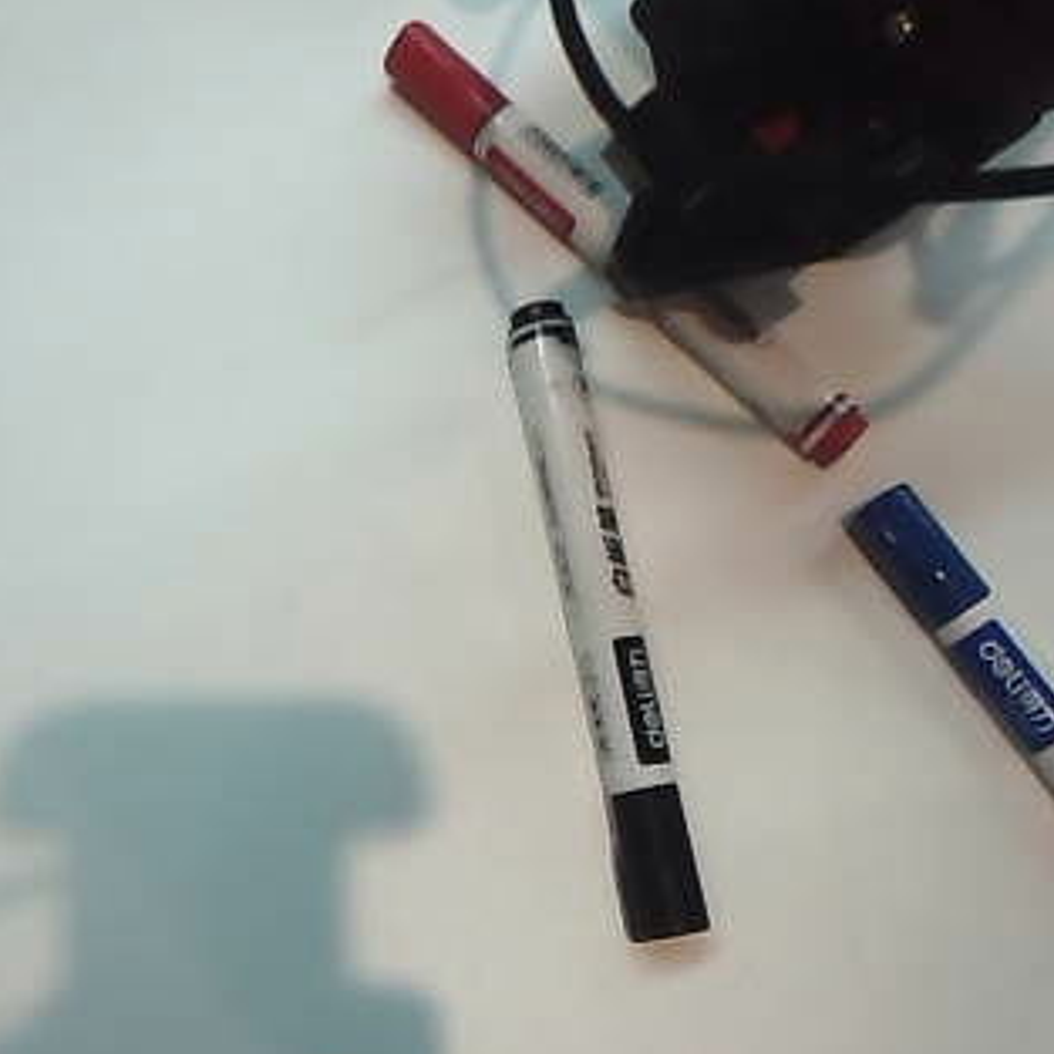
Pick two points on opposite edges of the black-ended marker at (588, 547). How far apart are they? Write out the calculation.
Actual size ≈ 14.2 cm
Endpoints: (539, 305), (669, 938)
Apparent size = sqrt((669 - 539)^2 + (938 - 305)^2) = 646 px
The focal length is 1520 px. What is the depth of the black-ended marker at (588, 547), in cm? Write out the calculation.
Depth = focal length * actual size / apparent size = 1520 * 14.2 / 646 = 33.4 cm
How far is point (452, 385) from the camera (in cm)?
35.8
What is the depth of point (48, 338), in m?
0.362
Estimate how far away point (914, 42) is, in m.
0.263
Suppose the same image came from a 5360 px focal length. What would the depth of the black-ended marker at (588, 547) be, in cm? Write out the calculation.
Depth = focal length * actual size / apparent size = 5360 * 14.2 / 646 = 117.8 cm
